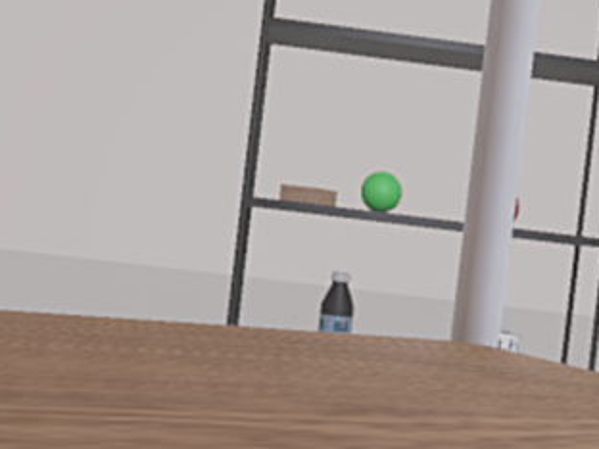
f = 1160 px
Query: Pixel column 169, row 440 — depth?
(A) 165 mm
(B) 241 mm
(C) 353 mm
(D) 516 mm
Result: (B)
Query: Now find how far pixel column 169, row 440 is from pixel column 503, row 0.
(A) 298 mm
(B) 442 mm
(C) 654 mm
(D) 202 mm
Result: (A)
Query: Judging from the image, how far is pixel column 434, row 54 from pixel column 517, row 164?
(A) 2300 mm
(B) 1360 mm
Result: (B)
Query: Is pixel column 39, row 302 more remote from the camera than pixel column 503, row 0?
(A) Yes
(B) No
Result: (A)
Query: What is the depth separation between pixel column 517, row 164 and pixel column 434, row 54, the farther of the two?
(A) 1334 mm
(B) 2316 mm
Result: (A)
